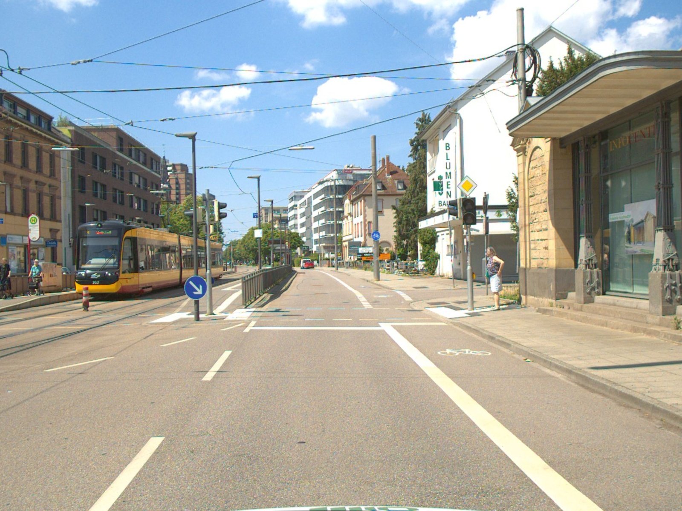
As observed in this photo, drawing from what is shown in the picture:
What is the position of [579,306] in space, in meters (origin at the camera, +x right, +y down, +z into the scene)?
(5.41, 1.11, 15.72)

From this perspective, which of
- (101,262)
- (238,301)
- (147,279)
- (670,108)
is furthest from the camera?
(147,279)

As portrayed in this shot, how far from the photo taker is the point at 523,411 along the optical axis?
7.27 m

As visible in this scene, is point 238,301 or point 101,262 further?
point 101,262

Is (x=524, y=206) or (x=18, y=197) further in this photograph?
(x=18, y=197)

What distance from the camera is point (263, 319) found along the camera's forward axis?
18166 mm

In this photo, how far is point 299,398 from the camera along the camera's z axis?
7816mm

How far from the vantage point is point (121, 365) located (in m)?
10.7

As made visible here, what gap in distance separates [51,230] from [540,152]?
52.6m

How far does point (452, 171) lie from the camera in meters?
41.8

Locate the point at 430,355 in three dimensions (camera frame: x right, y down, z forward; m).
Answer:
(1.49, 1.59, 11.51)

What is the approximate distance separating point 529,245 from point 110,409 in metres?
14.4

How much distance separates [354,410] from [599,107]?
9.31 metres

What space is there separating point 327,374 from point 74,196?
63.7 m

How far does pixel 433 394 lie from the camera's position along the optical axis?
817 centimetres

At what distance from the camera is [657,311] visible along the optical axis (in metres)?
12.4

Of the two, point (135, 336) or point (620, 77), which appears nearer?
point (620, 77)

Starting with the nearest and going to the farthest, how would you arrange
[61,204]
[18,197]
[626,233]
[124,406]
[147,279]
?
[124,406] < [626,233] < [147,279] < [18,197] < [61,204]

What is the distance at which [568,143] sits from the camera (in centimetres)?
1684

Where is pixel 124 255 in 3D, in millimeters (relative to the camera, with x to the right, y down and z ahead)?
(-9987, -16, 31524)

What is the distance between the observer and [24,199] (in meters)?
56.0

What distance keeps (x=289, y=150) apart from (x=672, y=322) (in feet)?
117

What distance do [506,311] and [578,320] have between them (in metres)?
3.73
